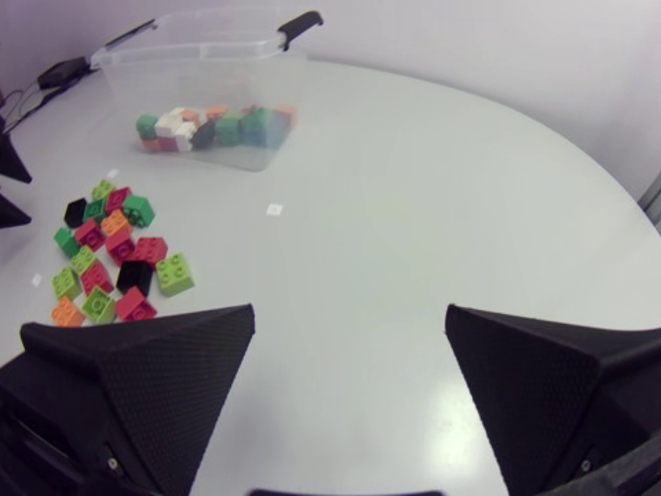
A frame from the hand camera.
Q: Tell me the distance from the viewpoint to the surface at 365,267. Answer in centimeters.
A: 31.3 cm
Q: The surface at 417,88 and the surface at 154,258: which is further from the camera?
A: The surface at 417,88
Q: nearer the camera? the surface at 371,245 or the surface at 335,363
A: The surface at 335,363
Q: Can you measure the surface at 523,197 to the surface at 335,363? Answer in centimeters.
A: 35.0 cm
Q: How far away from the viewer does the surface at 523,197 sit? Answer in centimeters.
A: 38.8 cm
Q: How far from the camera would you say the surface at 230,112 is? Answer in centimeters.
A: 31.2 cm
